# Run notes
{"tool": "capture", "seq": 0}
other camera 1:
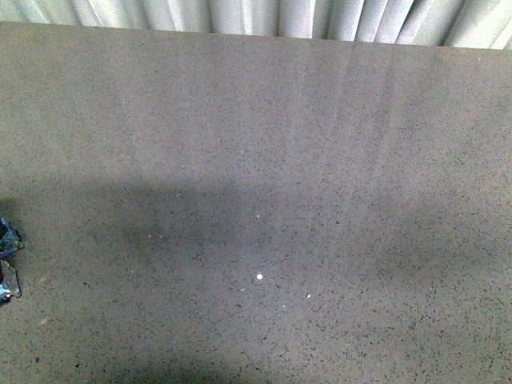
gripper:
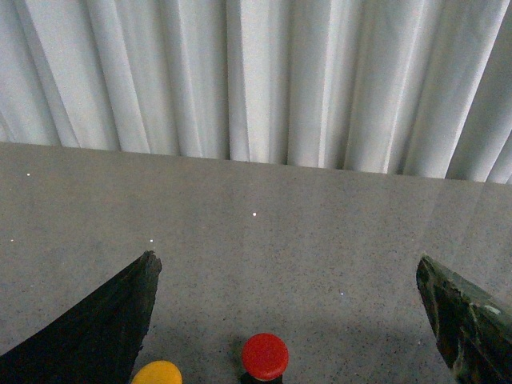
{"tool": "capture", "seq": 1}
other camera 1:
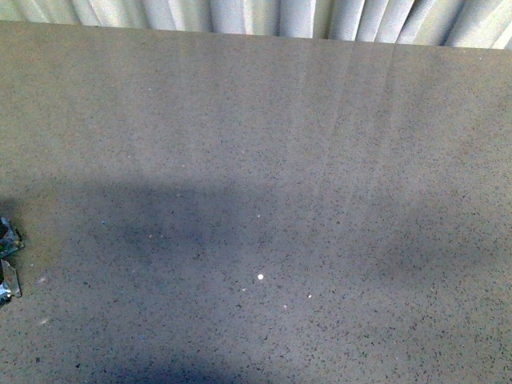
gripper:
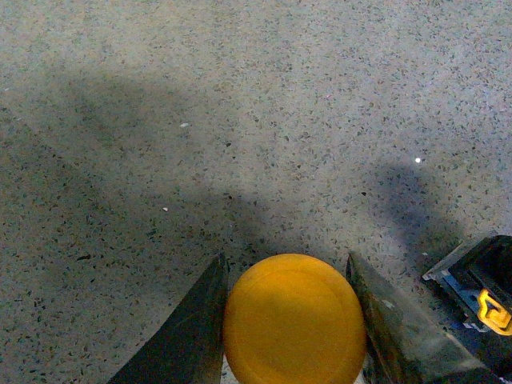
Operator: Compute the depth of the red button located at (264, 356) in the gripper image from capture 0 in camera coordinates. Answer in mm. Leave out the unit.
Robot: 250
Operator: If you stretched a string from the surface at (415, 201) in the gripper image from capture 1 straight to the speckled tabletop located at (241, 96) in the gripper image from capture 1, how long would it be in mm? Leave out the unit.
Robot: 118
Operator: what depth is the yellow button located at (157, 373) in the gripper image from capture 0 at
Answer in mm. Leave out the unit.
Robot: 241
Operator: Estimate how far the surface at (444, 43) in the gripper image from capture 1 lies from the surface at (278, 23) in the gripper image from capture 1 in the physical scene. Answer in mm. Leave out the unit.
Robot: 114
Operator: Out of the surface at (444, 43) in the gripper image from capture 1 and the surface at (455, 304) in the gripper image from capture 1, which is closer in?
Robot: surface at (455, 304) in the gripper image from capture 1
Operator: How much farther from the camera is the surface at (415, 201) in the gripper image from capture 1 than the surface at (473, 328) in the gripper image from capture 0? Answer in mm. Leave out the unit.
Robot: 96
